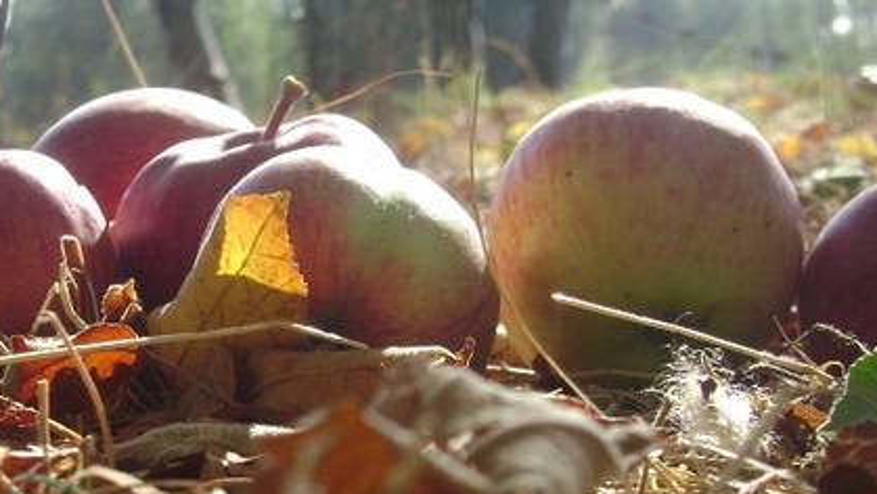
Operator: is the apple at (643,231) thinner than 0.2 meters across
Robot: yes
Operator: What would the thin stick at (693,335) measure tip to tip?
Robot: 0.064 meters
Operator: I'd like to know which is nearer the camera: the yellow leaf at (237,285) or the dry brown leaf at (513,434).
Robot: the dry brown leaf
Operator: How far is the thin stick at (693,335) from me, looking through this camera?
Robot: 0.366 meters
